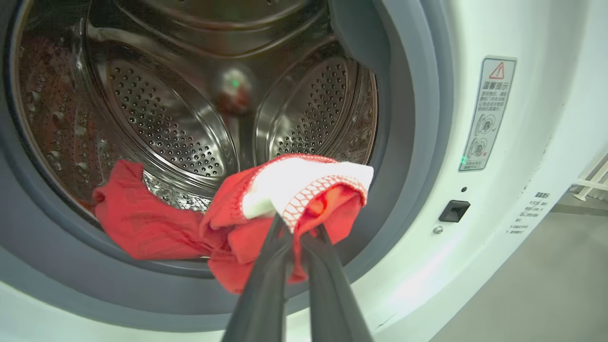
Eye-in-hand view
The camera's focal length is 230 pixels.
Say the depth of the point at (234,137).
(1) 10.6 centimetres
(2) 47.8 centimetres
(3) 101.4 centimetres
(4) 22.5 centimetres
2

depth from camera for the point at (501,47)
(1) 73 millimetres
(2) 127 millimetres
2

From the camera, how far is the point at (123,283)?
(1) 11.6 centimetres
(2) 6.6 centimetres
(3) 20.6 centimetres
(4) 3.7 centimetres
3

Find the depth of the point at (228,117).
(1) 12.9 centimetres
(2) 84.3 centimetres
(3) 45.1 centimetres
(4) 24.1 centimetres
3

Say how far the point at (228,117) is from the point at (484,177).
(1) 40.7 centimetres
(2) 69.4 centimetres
1

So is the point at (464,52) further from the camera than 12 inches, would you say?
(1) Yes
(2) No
2

